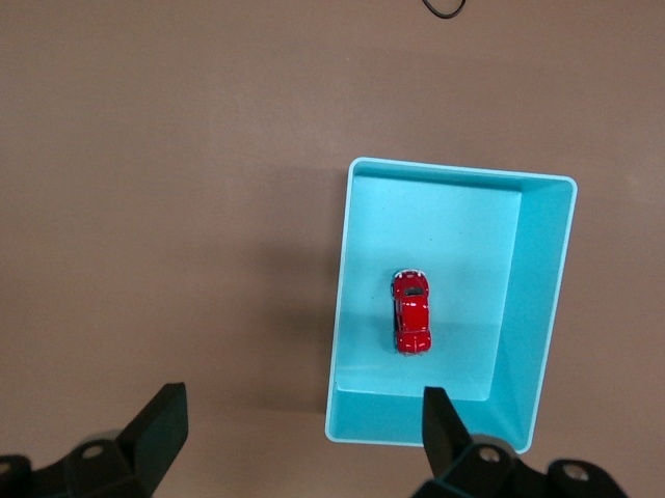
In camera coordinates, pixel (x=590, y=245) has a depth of 20.9in.
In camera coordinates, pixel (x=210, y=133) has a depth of 19.8in.
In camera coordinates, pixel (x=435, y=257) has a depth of 20.9in.
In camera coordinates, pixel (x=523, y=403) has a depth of 18.8in.
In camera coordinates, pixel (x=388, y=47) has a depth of 19.5in.
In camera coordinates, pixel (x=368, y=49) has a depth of 19.4in.
